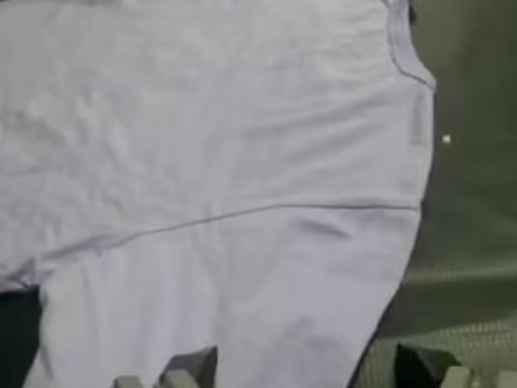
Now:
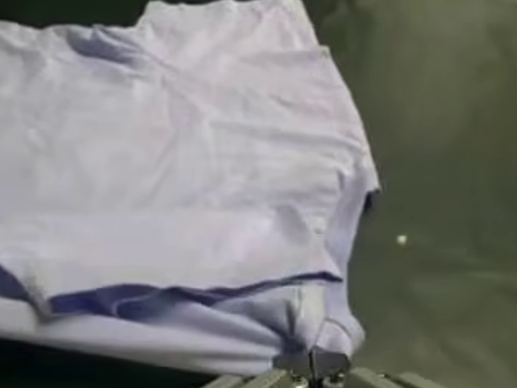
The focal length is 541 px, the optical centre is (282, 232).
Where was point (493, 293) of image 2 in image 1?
out of view
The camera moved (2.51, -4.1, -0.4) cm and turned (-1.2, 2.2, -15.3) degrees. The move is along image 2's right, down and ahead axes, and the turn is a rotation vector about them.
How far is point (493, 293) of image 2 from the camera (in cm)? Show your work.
In image 1: out of view, so can't triangulate
Depth by eye ≈ 31.2 cm
